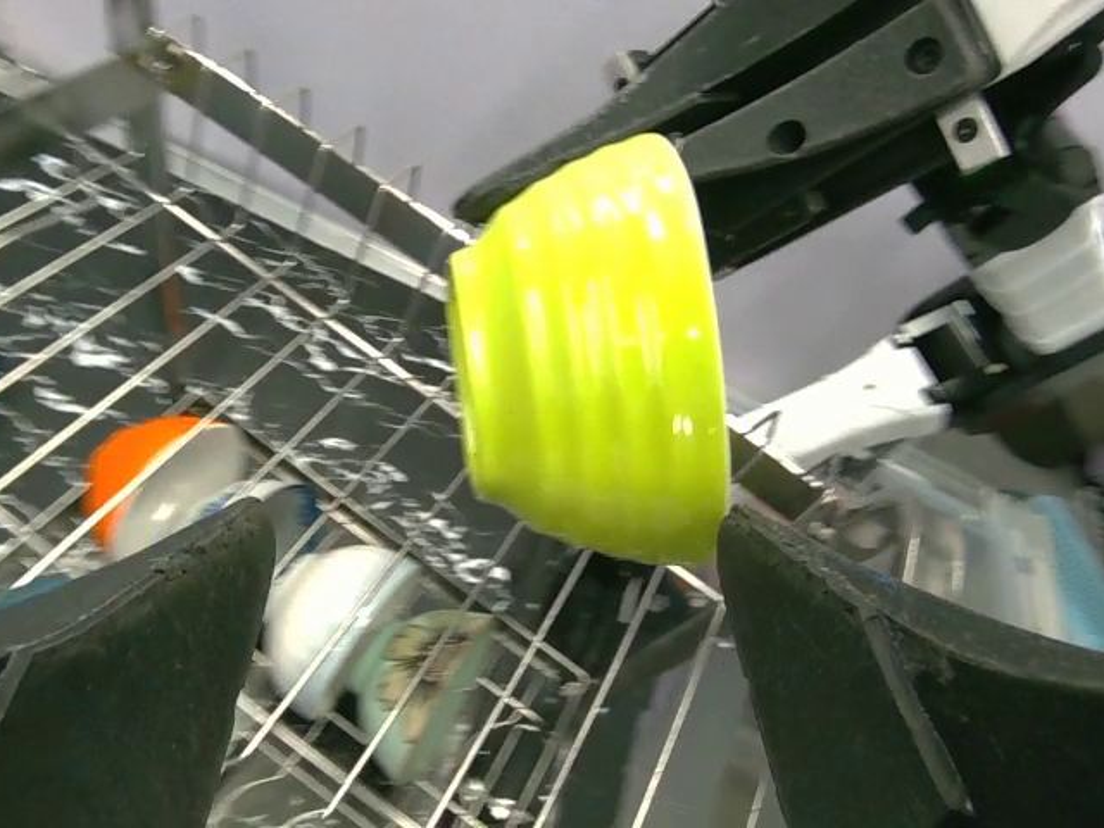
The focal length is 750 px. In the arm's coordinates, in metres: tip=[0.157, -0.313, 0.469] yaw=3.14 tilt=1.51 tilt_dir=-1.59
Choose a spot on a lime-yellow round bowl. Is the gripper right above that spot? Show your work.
Lime-yellow round bowl: pixel (580, 311)
Going straight down, the gripper lands at: (296, 824)
Offset right in the picture ~ 0.009 m
Offset up in the picture ~ 0.031 m
Picture right, in the arm's axes = (cos(yaw), sin(yaw)) = (cos(3.14), sin(3.14)) = (-1.000, 0.002)
Picture up, in the arm's axes = (-sin(yaw), cos(yaw)) = (-0.002, -1.000)
Move = offset right * picture right + offset up * picture up = 0.009 * (-1.000, 0.002) + 0.031 * (-0.002, -1.000) = (-0.009, -0.031) m
Goal = tip + move = (0.157, -0.313) + (-0.009, -0.031) = (0.148, -0.344) m
Distance to move = sqrt((-0.009)**2 + (-0.031)**2) = 0.032 m
Lined up (within 0.02 m)? 0.032 >= 0.02, so no
